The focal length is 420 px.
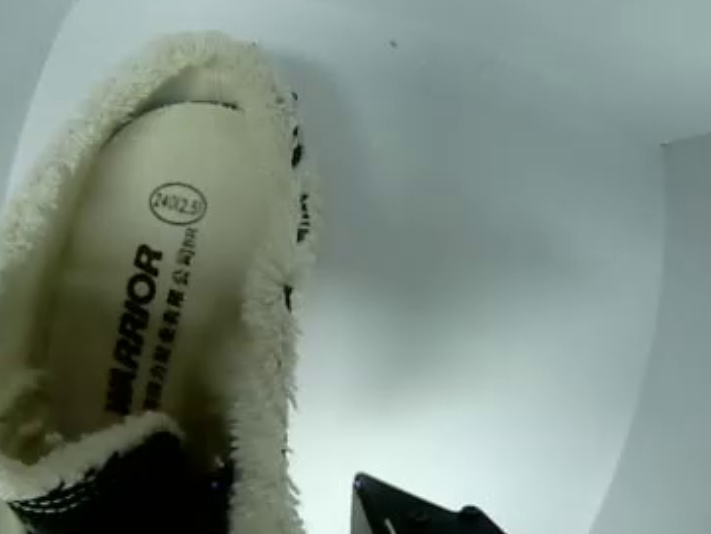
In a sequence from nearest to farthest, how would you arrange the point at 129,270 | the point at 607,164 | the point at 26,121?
1. the point at 129,270
2. the point at 26,121
3. the point at 607,164

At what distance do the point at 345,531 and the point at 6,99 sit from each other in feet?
0.71

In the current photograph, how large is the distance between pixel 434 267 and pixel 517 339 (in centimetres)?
4.4

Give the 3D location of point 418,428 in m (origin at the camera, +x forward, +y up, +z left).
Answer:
(0.142, -0.057, -0.024)

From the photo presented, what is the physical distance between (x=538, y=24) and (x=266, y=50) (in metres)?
0.13

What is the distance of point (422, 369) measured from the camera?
0.468 ft

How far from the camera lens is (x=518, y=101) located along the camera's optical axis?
0.507 ft

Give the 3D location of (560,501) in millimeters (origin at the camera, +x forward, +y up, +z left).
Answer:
(157, -103, -102)

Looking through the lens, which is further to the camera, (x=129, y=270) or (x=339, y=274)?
(x=339, y=274)

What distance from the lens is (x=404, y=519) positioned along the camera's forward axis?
8.0 cm

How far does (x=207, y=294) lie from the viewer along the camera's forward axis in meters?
0.10

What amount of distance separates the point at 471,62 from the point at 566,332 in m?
0.11

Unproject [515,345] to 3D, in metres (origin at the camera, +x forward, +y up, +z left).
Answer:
(0.151, -0.028, -0.062)

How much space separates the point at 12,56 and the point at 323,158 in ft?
0.45

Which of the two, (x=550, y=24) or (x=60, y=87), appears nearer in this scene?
(x=60, y=87)

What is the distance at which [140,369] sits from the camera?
9.0cm

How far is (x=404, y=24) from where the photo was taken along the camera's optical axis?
0.479ft

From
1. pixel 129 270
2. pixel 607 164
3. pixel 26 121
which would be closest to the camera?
pixel 129 270

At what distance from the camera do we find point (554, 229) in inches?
6.13

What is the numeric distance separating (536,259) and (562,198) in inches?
1.18

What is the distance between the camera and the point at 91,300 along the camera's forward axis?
0.291ft

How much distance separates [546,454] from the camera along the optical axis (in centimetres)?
15.4

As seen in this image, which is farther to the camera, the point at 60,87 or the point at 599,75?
the point at 599,75
